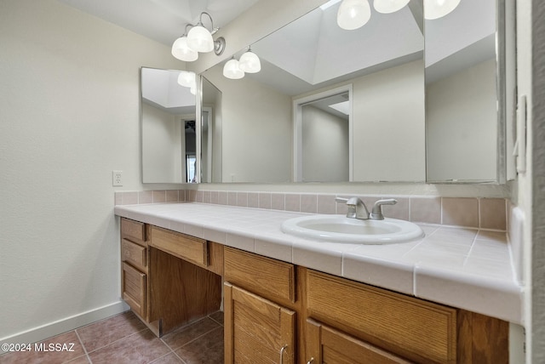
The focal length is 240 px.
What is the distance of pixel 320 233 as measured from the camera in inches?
27.1

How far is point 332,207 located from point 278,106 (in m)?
0.68

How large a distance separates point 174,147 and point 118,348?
1.38 metres

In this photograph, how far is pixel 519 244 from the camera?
1.27 ft

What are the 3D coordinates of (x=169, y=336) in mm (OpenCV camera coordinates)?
(-635, 956, 1491)

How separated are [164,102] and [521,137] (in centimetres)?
209

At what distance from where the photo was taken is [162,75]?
6.30 ft

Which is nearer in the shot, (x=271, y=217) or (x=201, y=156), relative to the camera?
(x=271, y=217)

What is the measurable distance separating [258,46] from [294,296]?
1474 millimetres

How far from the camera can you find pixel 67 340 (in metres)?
1.44

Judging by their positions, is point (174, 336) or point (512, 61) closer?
point (512, 61)

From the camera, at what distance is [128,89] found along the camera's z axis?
180cm

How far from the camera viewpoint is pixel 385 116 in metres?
1.05

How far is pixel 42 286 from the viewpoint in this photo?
1448 millimetres

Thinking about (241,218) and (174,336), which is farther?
(174,336)

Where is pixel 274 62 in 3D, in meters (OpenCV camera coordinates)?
(0.01, -0.73, 1.47)

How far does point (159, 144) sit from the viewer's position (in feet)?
6.32

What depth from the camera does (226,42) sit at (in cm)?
176

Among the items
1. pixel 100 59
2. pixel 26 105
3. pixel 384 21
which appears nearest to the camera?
pixel 384 21

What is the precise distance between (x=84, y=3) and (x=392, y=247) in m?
2.18

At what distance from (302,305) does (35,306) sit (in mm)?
1705

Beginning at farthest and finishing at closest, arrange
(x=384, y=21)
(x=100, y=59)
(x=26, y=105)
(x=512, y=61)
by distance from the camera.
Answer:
1. (x=100, y=59)
2. (x=26, y=105)
3. (x=384, y=21)
4. (x=512, y=61)

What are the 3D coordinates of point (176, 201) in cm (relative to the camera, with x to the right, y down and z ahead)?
(-84, 17, 210)
